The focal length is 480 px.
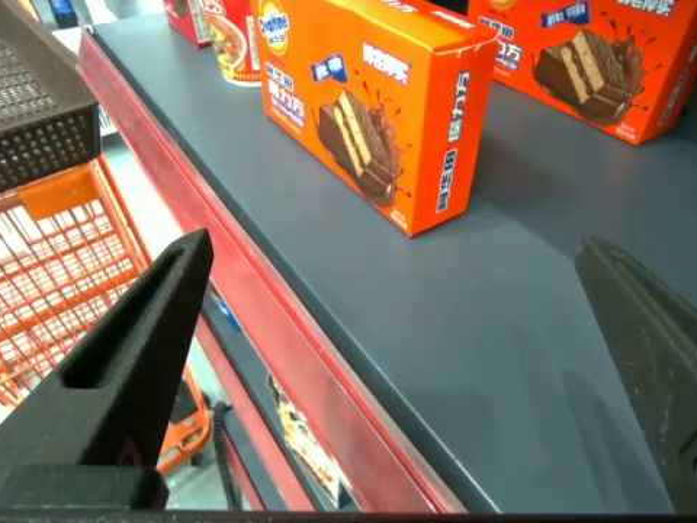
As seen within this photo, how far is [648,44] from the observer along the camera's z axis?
0.31 meters

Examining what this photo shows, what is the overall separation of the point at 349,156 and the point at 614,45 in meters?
0.21

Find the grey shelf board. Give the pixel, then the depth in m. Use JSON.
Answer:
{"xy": [511, 320], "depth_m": 0.228}

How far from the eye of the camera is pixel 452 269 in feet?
0.83

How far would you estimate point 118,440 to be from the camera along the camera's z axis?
0.250 ft

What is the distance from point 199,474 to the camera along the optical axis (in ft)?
3.35

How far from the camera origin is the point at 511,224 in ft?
0.91

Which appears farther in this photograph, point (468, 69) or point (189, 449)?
point (189, 449)

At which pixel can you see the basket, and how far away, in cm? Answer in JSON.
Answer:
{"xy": [2, 138], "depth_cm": 54.2}

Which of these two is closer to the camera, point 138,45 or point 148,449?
point 148,449

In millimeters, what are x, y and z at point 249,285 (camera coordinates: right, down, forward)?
(-56, 14, 275)

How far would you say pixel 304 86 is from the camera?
303 mm

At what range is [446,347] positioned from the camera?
218 millimetres

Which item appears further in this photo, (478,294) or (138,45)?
(138,45)

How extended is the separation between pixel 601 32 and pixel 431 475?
321mm

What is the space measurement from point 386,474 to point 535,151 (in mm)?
243

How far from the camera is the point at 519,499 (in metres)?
0.17

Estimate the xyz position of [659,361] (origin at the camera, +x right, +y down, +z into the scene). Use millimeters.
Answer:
(60, 19, 89)

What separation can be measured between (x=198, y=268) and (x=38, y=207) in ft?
1.90
